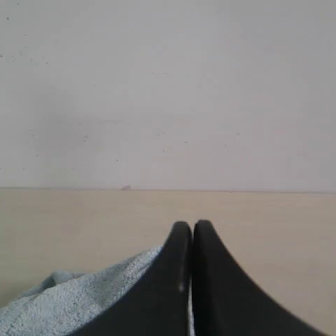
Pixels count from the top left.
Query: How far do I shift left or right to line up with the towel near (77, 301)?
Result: left by 5.2 in
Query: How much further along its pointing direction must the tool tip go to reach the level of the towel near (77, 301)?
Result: about 8.6 in
